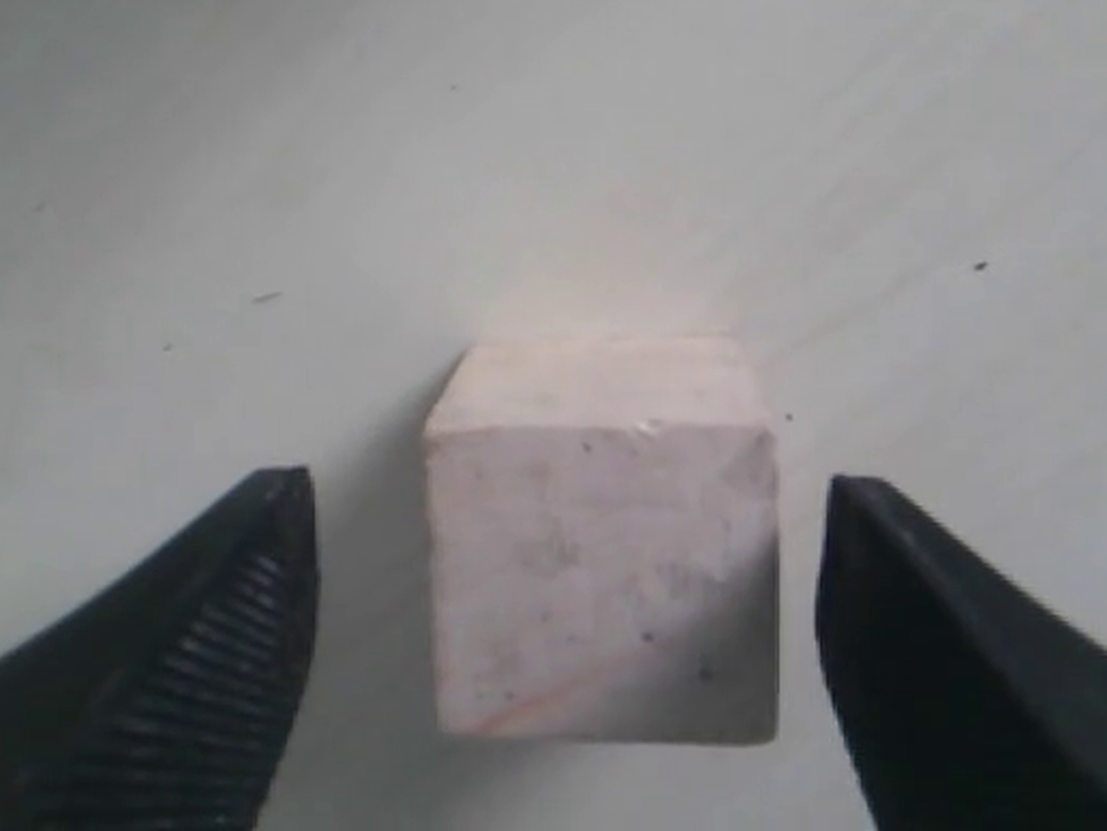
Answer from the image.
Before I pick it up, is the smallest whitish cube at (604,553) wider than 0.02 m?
yes
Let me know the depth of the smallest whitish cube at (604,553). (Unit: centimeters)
11.8 cm
